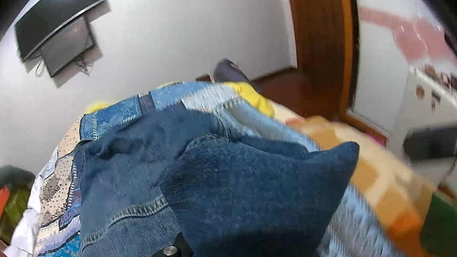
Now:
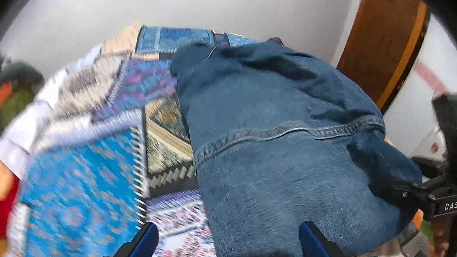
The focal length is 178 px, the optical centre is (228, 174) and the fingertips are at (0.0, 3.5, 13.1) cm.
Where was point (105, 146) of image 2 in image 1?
[69, 248]
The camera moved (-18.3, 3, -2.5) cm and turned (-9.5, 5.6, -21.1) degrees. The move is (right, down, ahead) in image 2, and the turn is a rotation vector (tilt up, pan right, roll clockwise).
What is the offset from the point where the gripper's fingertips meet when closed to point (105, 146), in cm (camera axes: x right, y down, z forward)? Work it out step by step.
Same point in image 1: (69, 248)
Lens distortion: too large to triangulate
Estimated depth ~ 23.9 cm
Right of the camera ~ -20.1 cm
Down from the camera ~ -4.6 cm
From the fingertips = (right, down, depth) - fingertips = (-20.1, -4.6, 23.9) - (0.0, 3.5, 13.1) = (-20.1, -8.1, 10.8) cm
Between the fingers? no
